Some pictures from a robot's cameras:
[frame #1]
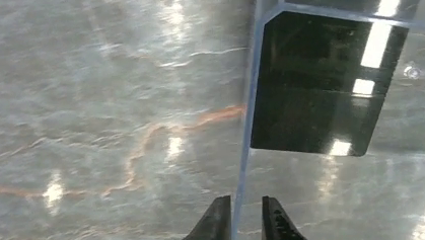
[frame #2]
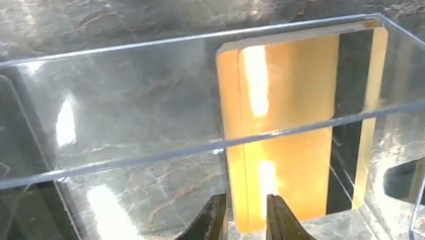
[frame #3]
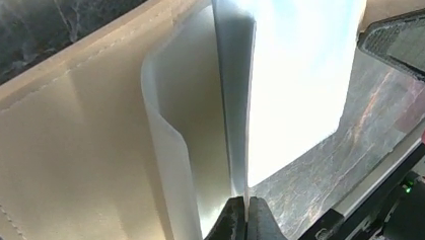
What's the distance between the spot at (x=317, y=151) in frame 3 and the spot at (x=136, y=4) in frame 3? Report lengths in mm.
153 mm.
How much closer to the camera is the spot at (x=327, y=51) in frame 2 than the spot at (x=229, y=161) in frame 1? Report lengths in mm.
57 mm.
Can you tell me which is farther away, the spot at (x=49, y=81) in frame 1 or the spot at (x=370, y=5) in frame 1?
The spot at (x=49, y=81) in frame 1.
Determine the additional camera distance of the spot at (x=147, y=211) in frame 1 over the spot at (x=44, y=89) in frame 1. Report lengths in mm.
44 mm.
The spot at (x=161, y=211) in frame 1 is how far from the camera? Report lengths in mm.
239 mm.
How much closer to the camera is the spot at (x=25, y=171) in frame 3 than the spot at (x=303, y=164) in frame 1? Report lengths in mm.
97 mm.
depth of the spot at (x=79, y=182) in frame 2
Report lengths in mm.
174 mm.
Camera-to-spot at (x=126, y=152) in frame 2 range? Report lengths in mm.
164 mm.
